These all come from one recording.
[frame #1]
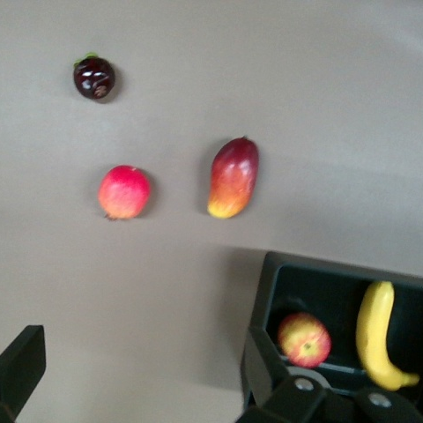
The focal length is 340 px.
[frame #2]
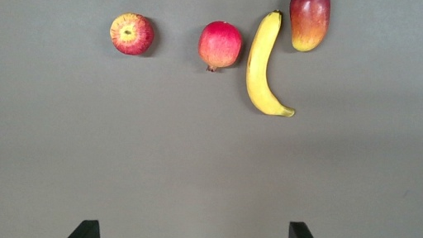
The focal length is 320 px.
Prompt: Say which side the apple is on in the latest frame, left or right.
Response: left

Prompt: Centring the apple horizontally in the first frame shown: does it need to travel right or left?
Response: left

